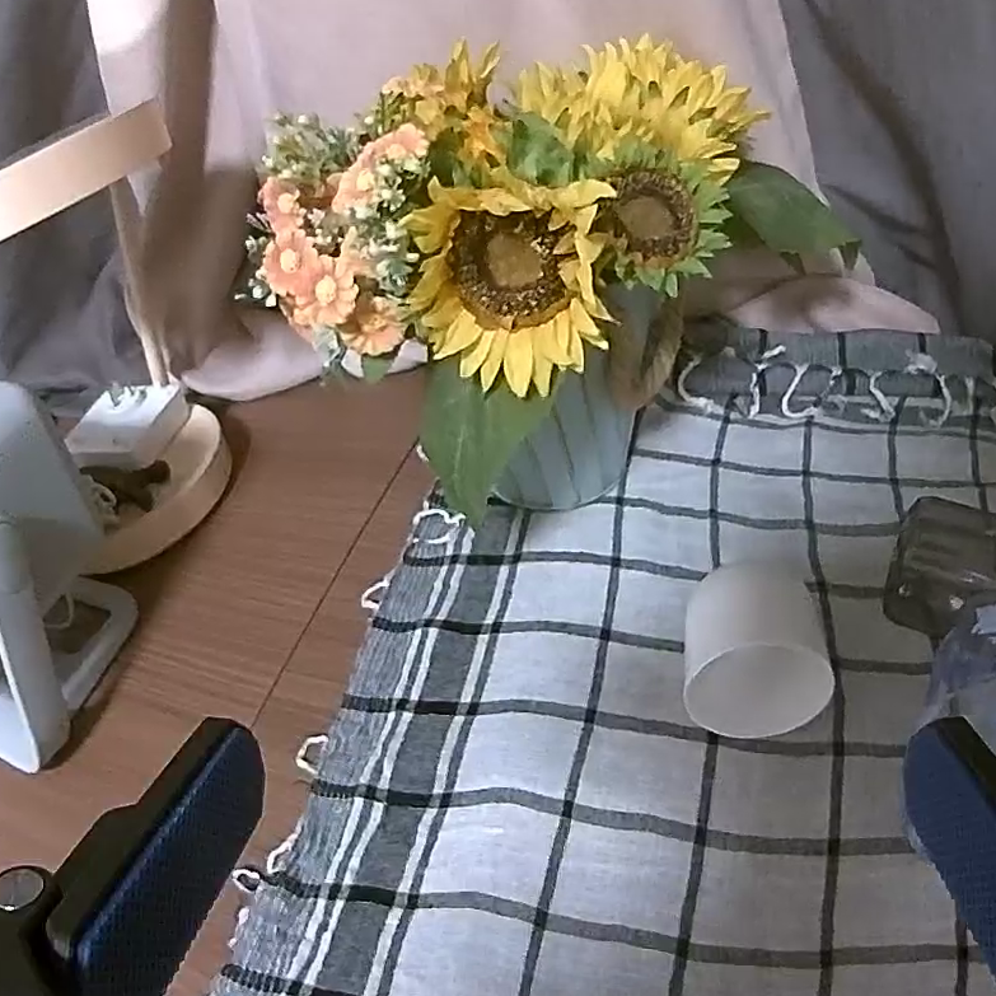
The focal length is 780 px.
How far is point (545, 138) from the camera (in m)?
0.310
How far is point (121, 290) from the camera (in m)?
0.649
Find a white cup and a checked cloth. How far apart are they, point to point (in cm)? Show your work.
White cup: pixel (757, 668), depth ≈ 32.7 cm
Checked cloth: pixel (588, 990), depth ≈ 26.8 cm
Offset across the image ≈ 14.3 cm
Depth offset = 32.7 - 26.8 = 5.9 cm
Total distance = sqrt(offset across the image^2 + depth offset^2) = sqrt(14.3^2 + 5.9^2) = 15.5 cm
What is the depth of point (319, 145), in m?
0.310
